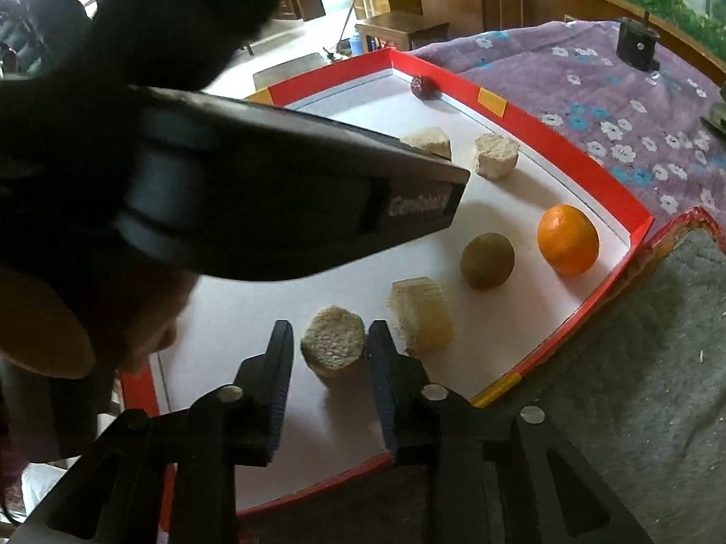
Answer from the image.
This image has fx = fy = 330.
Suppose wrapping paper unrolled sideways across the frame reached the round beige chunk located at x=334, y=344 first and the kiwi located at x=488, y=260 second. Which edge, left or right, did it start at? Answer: Left.
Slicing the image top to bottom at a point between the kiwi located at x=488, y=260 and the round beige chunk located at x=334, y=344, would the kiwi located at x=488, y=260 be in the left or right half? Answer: Right.
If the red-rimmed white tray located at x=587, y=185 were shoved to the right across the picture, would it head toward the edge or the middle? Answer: The edge.
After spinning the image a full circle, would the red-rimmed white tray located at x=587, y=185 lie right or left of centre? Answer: Right.
